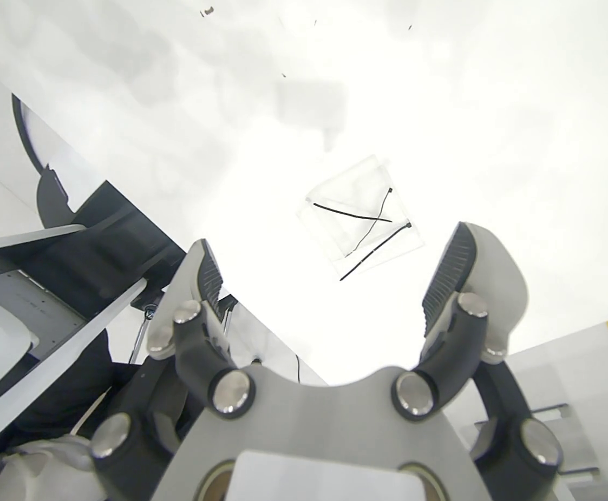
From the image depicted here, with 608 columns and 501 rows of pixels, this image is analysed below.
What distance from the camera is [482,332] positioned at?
7.0 centimetres

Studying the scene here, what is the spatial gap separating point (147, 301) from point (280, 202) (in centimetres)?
77.2

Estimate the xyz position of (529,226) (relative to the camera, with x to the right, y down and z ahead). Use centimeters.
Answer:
(23.7, -2.5, 23.0)

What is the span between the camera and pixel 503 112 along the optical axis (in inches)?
7.17

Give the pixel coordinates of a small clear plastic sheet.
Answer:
(350,183)

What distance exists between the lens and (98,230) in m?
0.653

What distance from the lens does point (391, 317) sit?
0.328 m

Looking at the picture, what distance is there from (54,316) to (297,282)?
0.592 metres

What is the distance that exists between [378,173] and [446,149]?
0.068 m

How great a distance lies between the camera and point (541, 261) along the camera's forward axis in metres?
0.247

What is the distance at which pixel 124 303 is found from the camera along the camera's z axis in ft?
2.047

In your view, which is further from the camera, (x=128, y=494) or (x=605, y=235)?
(x=605, y=235)

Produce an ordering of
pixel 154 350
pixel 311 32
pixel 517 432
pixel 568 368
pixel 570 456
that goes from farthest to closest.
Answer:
1. pixel 570 456
2. pixel 568 368
3. pixel 311 32
4. pixel 154 350
5. pixel 517 432

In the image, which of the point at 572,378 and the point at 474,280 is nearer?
the point at 474,280

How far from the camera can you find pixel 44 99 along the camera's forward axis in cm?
25.4

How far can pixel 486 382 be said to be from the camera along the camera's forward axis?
7.4cm

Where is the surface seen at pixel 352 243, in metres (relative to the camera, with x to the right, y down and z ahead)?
(0.058, -0.010, 0.279)

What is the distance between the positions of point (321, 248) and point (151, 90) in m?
0.234
